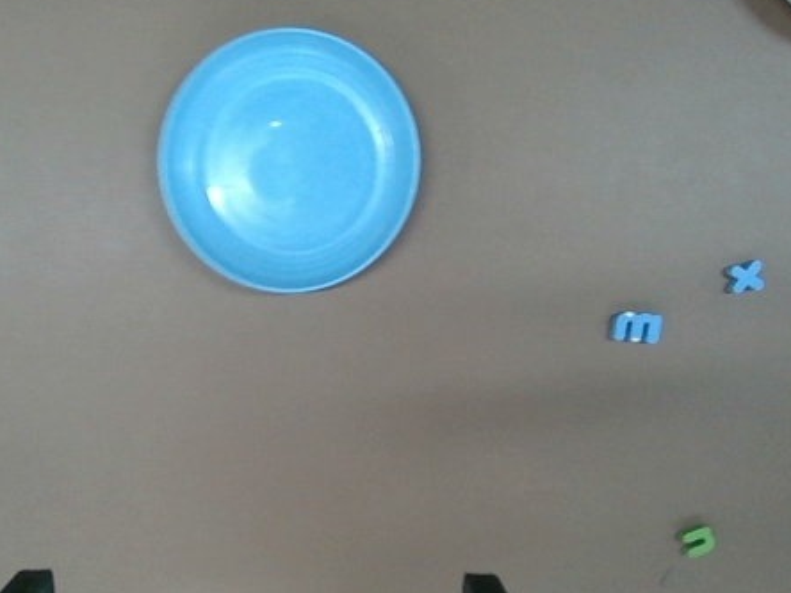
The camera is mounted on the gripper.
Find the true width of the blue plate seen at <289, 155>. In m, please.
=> 0.200 metres.
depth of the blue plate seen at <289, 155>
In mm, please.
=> 550 millimetres.
